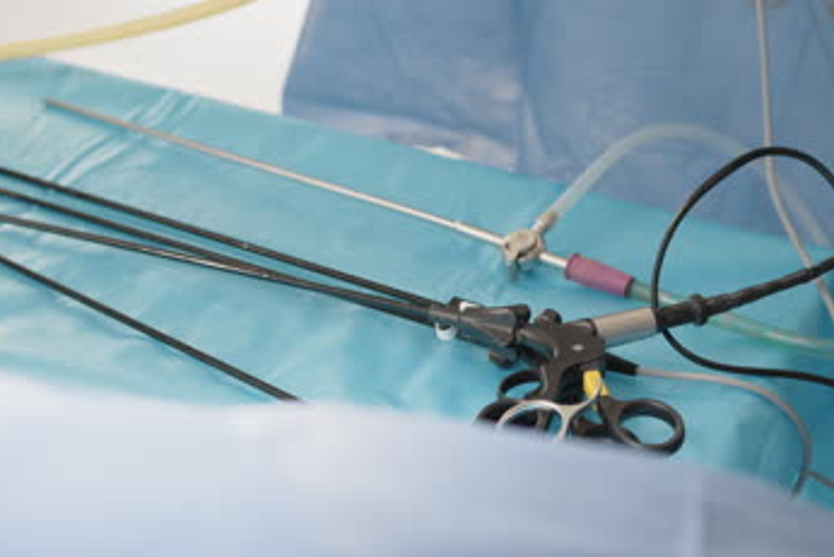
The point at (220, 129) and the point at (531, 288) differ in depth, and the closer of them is the point at (531, 288).
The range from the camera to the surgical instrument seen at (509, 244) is 31.3 in.
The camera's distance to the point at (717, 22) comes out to 33.5 in.
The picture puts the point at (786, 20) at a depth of 31.8 in.
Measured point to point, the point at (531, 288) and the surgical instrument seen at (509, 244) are 1.3 in apart.
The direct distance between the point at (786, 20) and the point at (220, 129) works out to 17.9 in.
